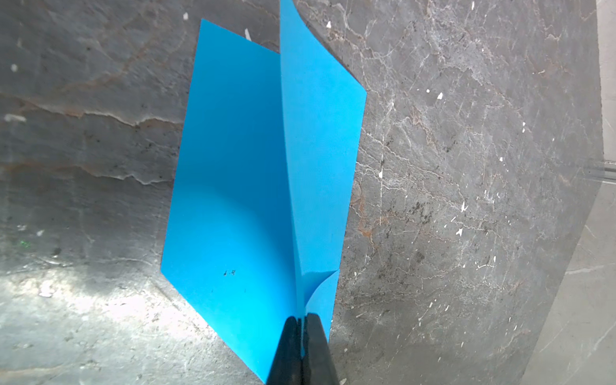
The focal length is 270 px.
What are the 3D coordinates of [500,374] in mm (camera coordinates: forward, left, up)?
(458, -319, -281)

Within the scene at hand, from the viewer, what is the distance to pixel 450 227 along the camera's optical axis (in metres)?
0.25

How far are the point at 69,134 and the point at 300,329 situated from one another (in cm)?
10.2

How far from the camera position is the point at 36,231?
91 millimetres

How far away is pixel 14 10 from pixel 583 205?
2.595ft

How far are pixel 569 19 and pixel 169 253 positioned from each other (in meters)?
0.47

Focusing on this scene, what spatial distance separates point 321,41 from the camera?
136mm

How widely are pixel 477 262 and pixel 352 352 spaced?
0.19 m

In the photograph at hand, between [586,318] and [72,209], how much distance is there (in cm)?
85.6

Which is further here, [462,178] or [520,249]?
[520,249]

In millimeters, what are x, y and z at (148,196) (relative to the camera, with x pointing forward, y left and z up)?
(108, 66, -1)

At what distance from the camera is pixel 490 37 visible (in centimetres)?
22.3

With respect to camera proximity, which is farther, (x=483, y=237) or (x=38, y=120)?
(x=483, y=237)

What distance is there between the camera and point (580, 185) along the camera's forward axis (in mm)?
496

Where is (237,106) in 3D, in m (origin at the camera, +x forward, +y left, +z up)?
(0.115, 0.031, 0.035)

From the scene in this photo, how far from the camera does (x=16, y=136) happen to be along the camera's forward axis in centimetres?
8.3

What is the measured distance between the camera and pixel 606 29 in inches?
14.81

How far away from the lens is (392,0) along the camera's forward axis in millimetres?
156

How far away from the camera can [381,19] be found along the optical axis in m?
0.15

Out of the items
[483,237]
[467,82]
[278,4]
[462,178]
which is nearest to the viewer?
[278,4]

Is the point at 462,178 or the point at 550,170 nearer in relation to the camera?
the point at 462,178

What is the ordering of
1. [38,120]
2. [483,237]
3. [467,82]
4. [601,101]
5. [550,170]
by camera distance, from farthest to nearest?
1. [601,101]
2. [550,170]
3. [483,237]
4. [467,82]
5. [38,120]

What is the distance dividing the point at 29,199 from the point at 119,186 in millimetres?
26
